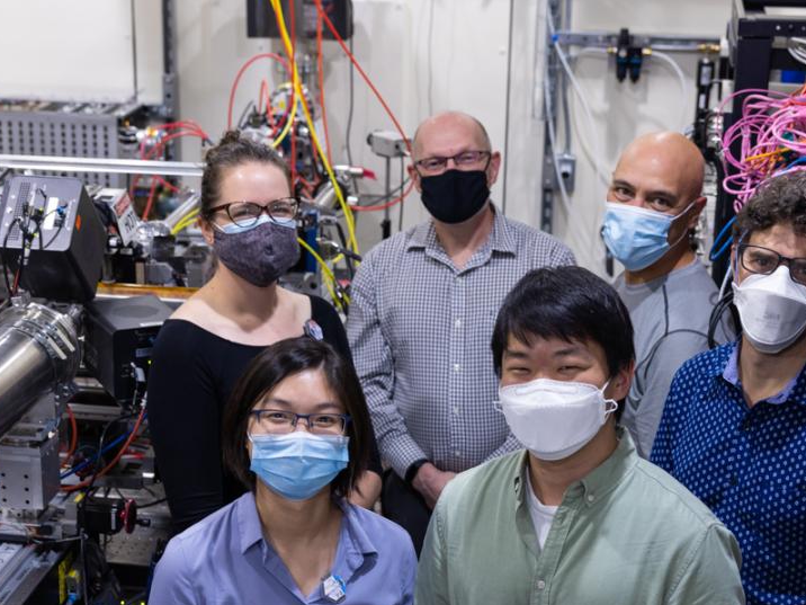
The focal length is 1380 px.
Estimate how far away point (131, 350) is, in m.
2.605
